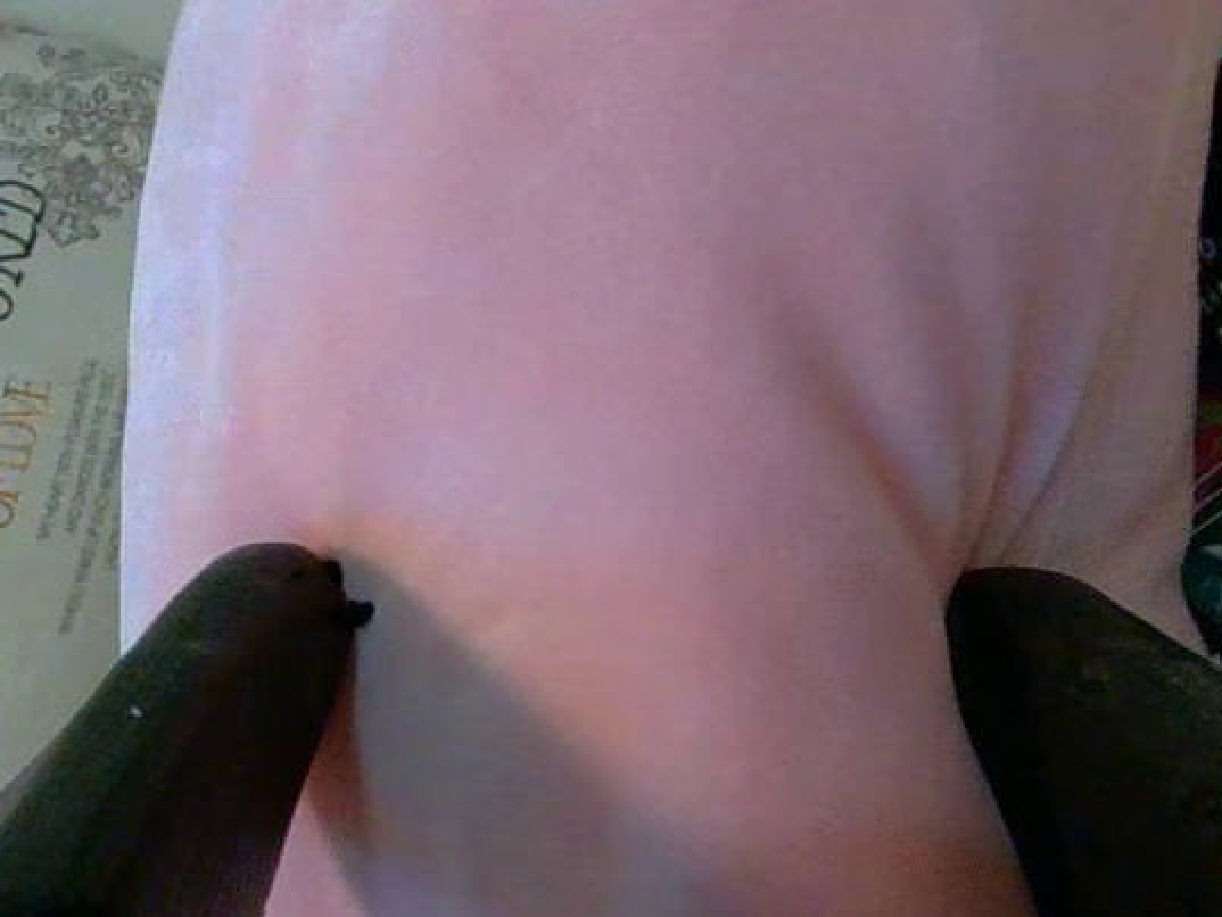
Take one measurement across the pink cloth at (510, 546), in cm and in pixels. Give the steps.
Actual span ~ 13.3 cm
Edge pixels: (124, 546), (1179, 546)
Apparent span = 1179 - 124 = 1055 px
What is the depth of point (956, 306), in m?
0.088
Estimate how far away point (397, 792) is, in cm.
9.1
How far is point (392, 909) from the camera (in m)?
0.090
